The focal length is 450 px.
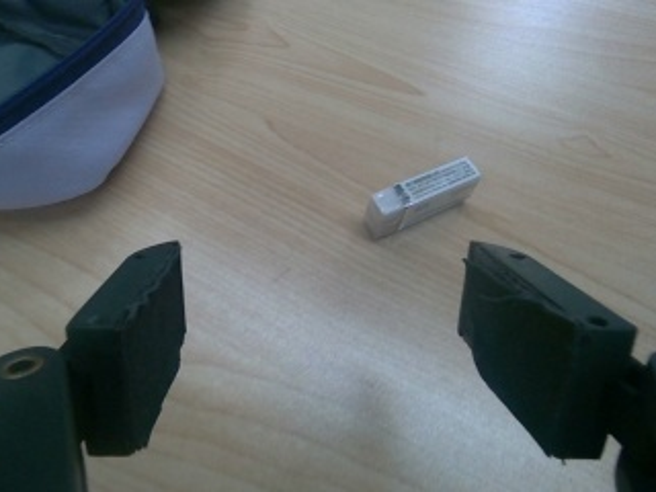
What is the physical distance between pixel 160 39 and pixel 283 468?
20.7 centimetres

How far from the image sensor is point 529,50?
9.32 inches

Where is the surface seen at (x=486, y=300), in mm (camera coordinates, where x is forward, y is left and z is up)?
(93, -31, -11)

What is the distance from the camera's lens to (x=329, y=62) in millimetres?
221

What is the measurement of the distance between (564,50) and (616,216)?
0.328ft

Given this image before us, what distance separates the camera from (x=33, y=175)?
14.4cm

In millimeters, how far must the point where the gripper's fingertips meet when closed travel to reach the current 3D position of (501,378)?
47

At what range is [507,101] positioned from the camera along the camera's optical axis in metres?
0.218

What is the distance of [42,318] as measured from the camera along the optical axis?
14.9cm

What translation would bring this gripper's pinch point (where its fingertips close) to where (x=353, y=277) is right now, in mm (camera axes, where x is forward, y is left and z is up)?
(55, -11, -5)

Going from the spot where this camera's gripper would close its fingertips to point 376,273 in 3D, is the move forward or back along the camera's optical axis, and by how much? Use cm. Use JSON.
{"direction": "forward", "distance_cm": 5.6}

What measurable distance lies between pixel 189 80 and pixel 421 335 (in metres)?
0.156

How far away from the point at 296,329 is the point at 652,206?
15.6 centimetres

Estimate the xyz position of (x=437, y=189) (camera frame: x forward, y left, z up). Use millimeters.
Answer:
(168, -39, 21)

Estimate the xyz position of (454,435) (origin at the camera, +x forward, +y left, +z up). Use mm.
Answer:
(146, -40, -60)

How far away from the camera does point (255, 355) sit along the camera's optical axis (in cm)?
15.1

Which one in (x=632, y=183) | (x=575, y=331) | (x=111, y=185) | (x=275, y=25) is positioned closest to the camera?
(x=575, y=331)

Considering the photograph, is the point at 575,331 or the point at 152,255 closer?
the point at 575,331

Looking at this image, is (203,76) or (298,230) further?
(203,76)

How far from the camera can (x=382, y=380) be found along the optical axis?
15.1cm

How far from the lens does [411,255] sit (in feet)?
0.571

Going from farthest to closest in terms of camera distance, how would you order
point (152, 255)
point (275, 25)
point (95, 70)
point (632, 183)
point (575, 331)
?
point (275, 25) → point (632, 183) → point (95, 70) → point (152, 255) → point (575, 331)

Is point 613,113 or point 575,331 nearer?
point 575,331

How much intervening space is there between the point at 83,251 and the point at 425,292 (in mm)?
130

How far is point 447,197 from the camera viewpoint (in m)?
0.175

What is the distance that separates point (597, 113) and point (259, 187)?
0.529ft

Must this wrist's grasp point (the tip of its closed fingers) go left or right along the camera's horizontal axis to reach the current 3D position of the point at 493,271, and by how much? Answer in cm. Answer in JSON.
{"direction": "right", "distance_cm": 3.5}
